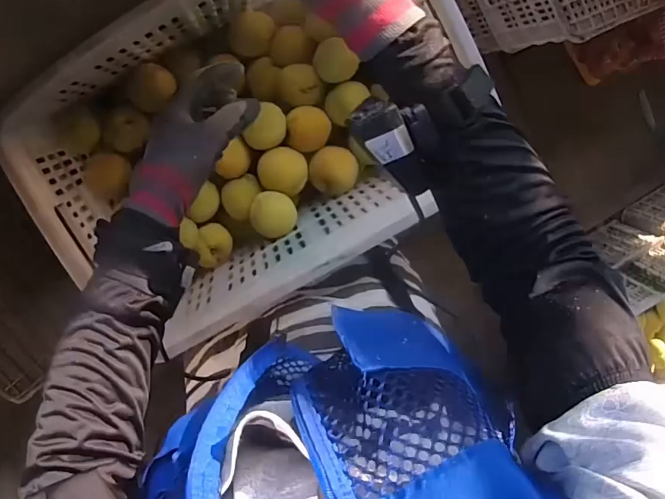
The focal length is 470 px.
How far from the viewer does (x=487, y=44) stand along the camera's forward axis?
3.475ft

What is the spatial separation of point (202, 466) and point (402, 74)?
26.5 centimetres

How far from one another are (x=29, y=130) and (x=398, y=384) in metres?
0.527

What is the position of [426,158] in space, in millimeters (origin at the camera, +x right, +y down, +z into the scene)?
(64, -62, 309)

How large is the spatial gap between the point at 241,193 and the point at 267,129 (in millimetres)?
99

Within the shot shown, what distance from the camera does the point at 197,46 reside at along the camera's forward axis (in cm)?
64.1

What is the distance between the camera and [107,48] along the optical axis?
0.449 meters

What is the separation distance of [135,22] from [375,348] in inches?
16.39

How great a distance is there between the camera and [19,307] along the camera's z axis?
77.5 cm

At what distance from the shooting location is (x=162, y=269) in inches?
14.47

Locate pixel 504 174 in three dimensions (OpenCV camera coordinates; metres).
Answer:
(0.121, -0.053, 0.310)

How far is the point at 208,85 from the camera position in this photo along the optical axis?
41.3 cm

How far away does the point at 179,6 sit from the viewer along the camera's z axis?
0.452 meters

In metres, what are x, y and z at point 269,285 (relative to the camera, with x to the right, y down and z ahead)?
(-0.074, 0.042, 0.545)

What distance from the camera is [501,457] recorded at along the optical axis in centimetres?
19.2

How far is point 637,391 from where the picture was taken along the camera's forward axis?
21.0cm
